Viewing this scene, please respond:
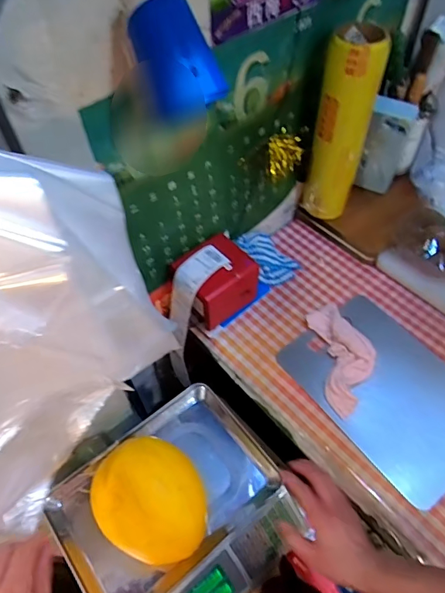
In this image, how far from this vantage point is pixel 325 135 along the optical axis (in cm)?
83.6

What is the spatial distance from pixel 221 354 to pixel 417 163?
25.43 inches

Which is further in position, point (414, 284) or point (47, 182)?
point (414, 284)

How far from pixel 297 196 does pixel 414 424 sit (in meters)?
0.54

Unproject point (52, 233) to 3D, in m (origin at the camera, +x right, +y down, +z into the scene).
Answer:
(-0.114, -0.043, 0.293)

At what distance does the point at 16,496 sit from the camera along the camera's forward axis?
0.48m

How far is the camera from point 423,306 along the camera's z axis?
2.946 feet

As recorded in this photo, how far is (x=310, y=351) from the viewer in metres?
0.84

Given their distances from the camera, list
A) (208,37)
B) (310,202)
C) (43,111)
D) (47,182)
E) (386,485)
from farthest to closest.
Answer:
(310,202)
(386,485)
(208,37)
(43,111)
(47,182)

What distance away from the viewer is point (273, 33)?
2.214 feet

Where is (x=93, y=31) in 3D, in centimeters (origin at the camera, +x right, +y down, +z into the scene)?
(-14.5, -29.8, 49.1)

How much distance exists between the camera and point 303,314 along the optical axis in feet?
2.88

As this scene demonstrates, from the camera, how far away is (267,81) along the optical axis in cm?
73.7

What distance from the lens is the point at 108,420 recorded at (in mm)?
829

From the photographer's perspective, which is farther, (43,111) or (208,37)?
(208,37)

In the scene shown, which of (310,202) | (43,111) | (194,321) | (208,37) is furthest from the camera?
(310,202)

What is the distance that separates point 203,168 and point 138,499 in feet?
1.72

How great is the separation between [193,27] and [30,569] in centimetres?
56.9

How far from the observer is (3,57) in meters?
0.44

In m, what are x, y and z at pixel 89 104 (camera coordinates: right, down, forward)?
(-0.164, -0.237, 0.536)

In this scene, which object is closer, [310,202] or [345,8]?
[345,8]

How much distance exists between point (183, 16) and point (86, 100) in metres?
0.15

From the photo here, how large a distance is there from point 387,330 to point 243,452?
1.211 ft
